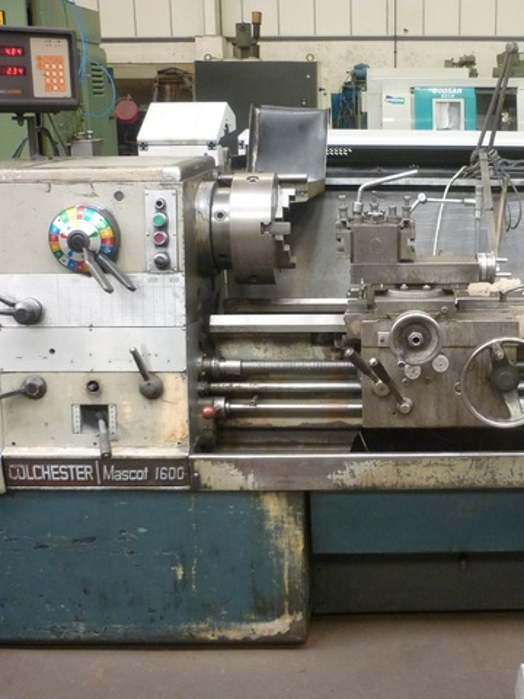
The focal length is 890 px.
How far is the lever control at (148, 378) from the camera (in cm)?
227.0
